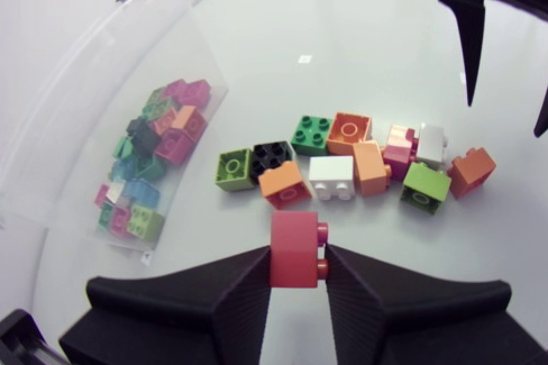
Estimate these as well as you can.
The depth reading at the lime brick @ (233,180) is 21.3 cm.
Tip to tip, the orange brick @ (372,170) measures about 3.9 cm.
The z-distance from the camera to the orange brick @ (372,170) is 17.2 cm.
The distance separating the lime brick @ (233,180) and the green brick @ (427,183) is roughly 15.3 cm.
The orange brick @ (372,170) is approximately 2.0 cm in width.
